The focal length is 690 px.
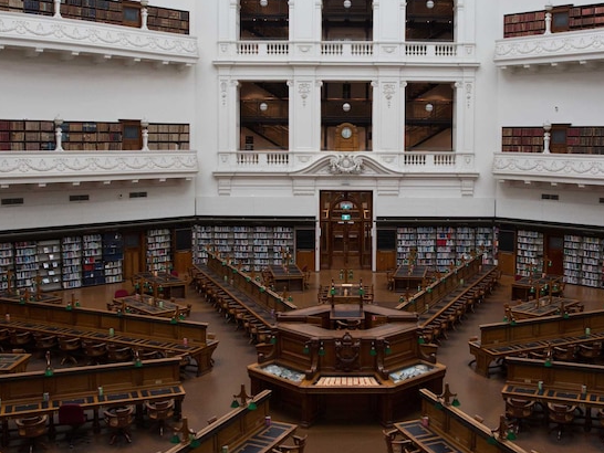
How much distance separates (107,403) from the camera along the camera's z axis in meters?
10.4

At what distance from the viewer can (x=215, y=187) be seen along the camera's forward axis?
22390 mm

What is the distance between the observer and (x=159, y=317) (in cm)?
1453

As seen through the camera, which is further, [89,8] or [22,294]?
[89,8]

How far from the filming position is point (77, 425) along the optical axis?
10295mm

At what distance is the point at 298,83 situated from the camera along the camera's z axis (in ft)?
72.2

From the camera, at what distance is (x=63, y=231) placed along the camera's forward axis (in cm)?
1982

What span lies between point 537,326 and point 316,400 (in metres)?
4.95

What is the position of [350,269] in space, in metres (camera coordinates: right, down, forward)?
(1.57, 1.37, 22.35)

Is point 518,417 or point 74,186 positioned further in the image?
point 74,186

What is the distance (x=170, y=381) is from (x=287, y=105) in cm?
1612

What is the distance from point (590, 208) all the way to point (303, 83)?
964 cm

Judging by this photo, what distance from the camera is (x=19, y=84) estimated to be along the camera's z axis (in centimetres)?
1915

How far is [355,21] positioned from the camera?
2643cm

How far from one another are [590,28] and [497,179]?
538cm

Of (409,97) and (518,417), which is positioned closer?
(518,417)

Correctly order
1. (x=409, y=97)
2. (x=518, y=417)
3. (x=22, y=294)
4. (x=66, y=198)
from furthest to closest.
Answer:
1. (x=409, y=97)
2. (x=66, y=198)
3. (x=22, y=294)
4. (x=518, y=417)

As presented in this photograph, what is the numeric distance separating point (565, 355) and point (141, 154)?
520 inches

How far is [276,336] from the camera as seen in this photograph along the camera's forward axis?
39.9 ft

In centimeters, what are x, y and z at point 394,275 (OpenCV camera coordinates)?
(257, 135, 1903)

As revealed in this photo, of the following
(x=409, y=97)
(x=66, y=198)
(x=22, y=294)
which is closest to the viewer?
(x=22, y=294)

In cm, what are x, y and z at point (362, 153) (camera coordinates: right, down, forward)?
(192, -234, 2171)

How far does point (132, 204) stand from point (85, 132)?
2.60 metres
